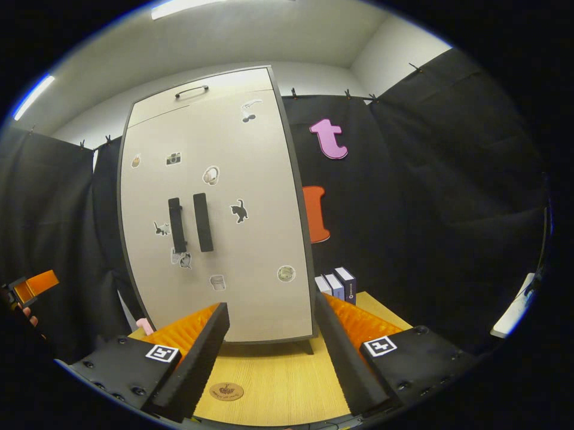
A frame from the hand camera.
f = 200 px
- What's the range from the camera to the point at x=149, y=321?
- 43.0cm
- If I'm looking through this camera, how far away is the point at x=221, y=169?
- 47.4cm
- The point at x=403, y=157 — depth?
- 101.9cm
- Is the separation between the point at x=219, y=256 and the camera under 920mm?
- Yes
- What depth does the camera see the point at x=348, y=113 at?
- 111.6cm
